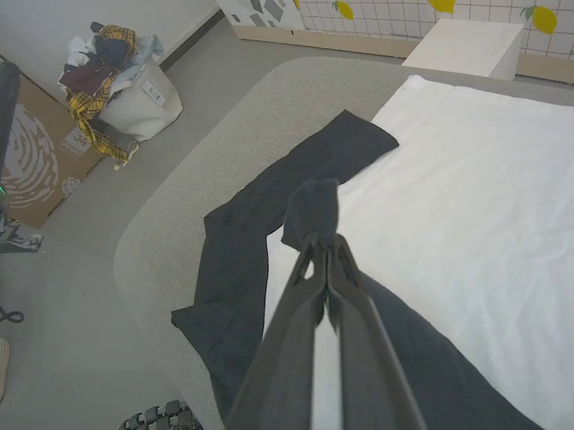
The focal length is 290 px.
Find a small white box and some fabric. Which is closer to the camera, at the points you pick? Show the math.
Small white box: pixel (466, 46), depth ≈ 67.6 cm
Fabric: pixel (219, 324), depth ≈ 28.3 cm
Compare the depths: 28.3 < 67.6
Answer: fabric
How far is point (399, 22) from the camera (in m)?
0.89
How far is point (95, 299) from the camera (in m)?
1.11
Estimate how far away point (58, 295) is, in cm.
119.9
